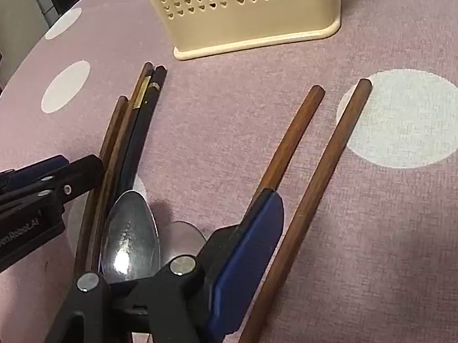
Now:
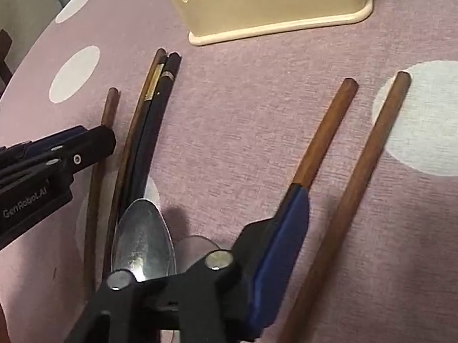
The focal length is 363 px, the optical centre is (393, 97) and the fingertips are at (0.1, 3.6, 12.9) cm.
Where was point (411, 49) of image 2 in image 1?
[373, 60]
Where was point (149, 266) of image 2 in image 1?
[135, 253]
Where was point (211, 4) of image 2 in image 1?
[194, 21]
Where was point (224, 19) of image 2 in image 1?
[206, 35]
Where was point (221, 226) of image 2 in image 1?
[201, 216]
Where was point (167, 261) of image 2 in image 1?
[153, 248]
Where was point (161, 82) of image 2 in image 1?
[148, 92]
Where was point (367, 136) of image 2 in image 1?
[331, 135]
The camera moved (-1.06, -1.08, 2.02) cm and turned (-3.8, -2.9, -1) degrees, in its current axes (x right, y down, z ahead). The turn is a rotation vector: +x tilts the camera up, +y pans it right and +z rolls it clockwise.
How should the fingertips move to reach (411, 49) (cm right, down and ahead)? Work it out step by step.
Match in image 1: (373, 60)
Lens distortion: small
With the camera's turn undone = (373, 60) rotated by (3.8, 2.9, 1) degrees = (392, 35)
Parallax in x = 392 - 411 = -19 px
Pixels from centre = 392 - 393 = -1 px
Depth = (focal length * move right - pixels from centre * move ahead) / parallax = (363 * (-1.06) - (-1) * 2.02) / (-19) = (-384.78 - (-2.02)) / (-19) = -382.76 / (-19) = 20.1 cm
Right of the camera = (x - centre x) * depth / focal length = (411 - 393) * 20.1 / 363 = 1.0 cm
Down from the camera = (y - centre y) * depth / focal length = (49 - 97) * 20.1 / 363 = -2.7 cm
From the fingertips = (right, down, depth) - fingertips = (1.0, -2.7, 20.1) - (0.1, 3.6, 12.9) = (0.9, -6.3, 7.2) cm
If I closed now, would that point be between the fingertips? no
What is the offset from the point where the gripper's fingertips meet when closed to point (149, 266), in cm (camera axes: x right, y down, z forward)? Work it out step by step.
Match in image 1: (135, 253)
Lens distortion: too large to triangulate
Depth: about 11.4 cm
Right of the camera: about -10.3 cm
Down from the camera: about 7.1 cm
From the fingertips = (right, down, depth) - fingertips = (-10.3, 7.1, 11.4) - (0.1, 3.6, 12.9) = (-10.4, 3.5, -1.5) cm
If I closed now, would that point be between the fingertips? no
